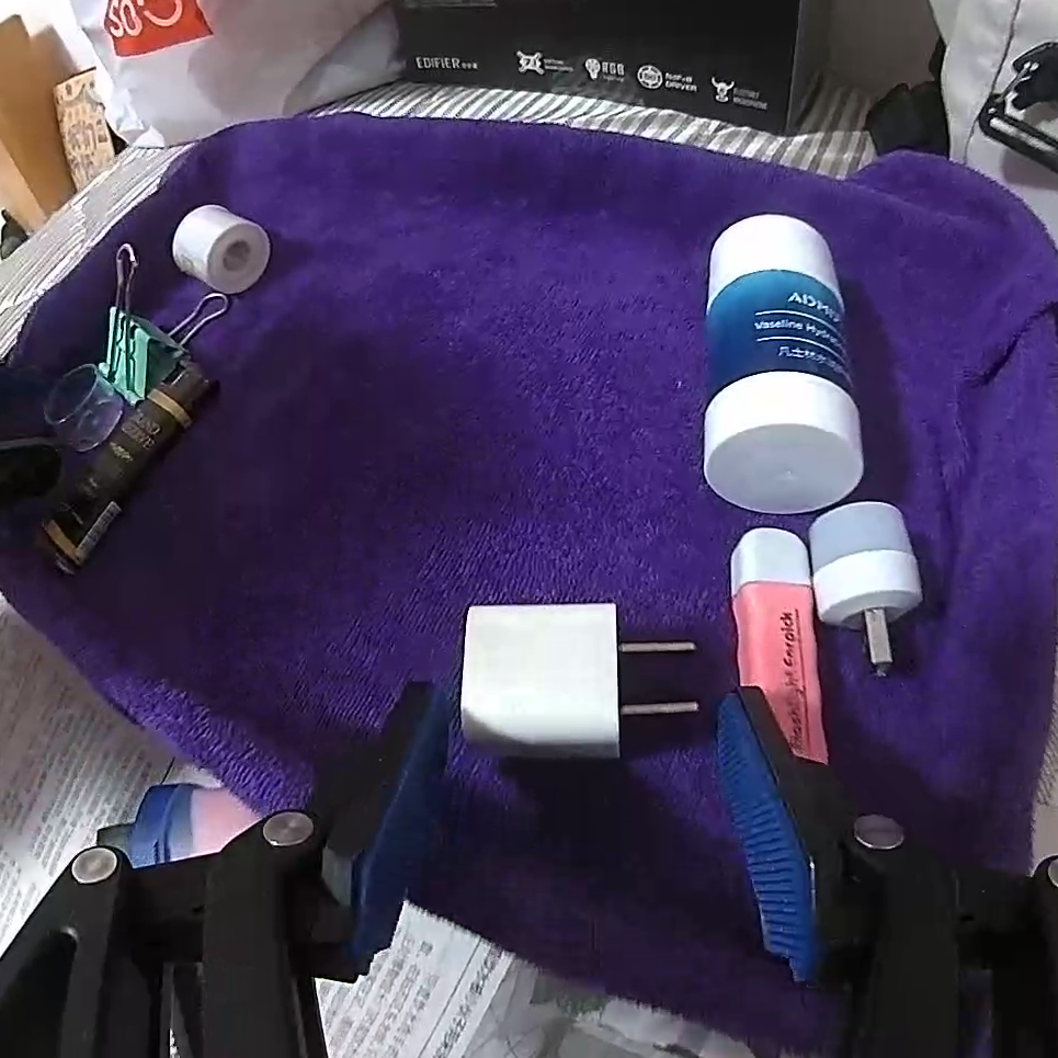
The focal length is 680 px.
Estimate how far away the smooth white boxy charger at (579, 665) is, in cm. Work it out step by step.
True size ≈ 2.8 cm
Edge pixels: (579, 604), (579, 757)
Size in pixels = 757 − 604 = 153 px
Depth = focal length × true size ÷ size in pixels = 680 × 2.8 ÷ 153 = 12.4 cm
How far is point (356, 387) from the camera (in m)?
0.190
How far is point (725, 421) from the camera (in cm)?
13.8
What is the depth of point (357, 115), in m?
0.220
